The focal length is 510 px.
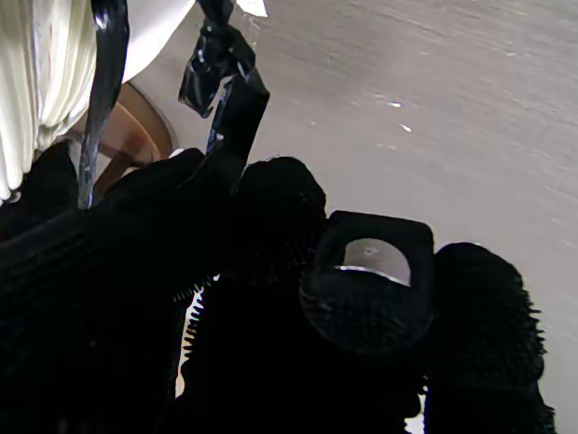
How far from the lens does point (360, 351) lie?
0.09m

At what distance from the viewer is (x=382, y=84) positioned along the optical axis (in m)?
0.20

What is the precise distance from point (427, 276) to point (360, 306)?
0.050 ft

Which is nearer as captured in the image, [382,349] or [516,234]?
[382,349]

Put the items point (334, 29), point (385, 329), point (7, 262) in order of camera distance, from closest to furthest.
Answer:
1. point (7, 262)
2. point (385, 329)
3. point (334, 29)

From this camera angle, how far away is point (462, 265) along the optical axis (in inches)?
4.06

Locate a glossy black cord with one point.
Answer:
[111,11]

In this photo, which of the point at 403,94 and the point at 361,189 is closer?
the point at 403,94

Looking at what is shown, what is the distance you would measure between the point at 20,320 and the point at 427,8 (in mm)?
149

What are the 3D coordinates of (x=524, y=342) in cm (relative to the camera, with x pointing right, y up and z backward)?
(3.9, -2.1, -9.7)

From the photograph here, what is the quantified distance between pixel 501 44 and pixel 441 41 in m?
0.02

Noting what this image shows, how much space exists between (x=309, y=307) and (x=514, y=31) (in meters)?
0.12

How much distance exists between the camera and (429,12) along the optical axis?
0.16 metres

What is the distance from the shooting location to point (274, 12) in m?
0.19

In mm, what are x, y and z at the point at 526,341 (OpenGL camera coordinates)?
(40, -21, -98)

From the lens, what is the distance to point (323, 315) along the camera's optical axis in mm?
87

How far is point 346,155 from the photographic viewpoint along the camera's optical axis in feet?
0.85

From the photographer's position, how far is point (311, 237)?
9.9cm
